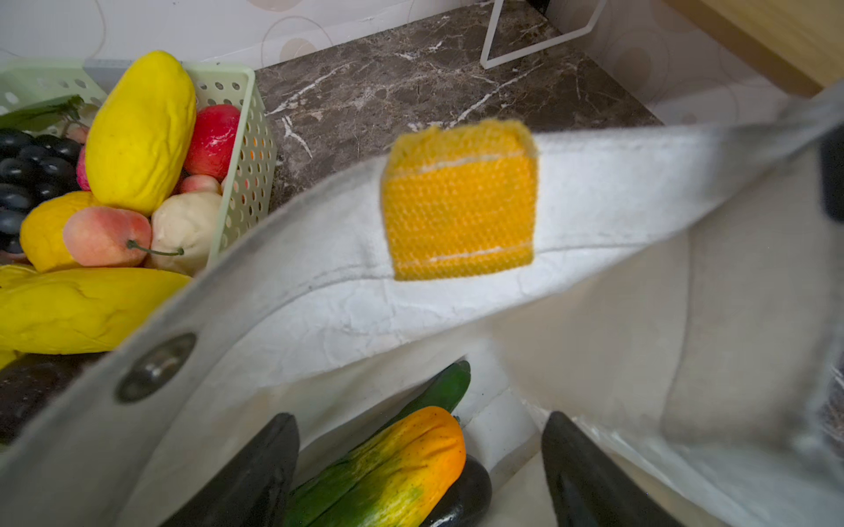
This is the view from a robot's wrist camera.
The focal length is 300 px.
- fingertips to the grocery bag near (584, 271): 70 millimeters
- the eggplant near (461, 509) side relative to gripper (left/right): Right
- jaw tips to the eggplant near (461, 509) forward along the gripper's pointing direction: 40 millimeters
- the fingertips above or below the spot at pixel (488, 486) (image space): Above
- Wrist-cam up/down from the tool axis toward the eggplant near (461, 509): Down
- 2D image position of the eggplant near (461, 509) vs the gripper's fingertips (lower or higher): Lower
